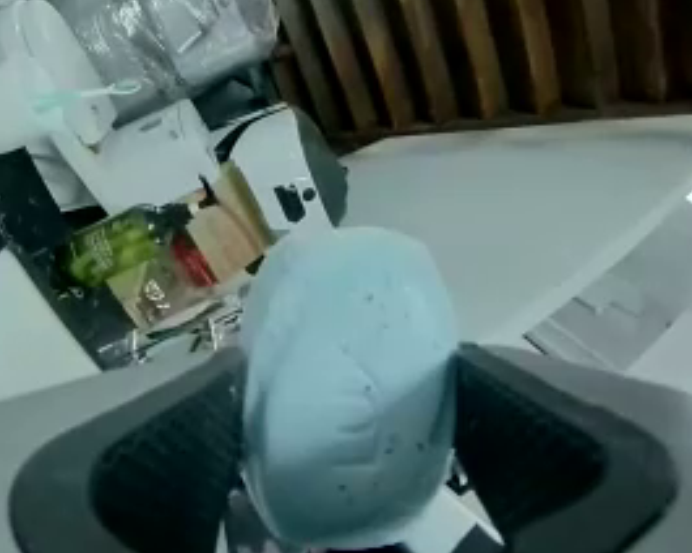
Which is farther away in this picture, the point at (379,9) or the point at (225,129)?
The point at (379,9)
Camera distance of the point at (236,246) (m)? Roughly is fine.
Approx. 1.2 metres
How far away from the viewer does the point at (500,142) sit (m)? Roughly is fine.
Approx. 2.0 metres
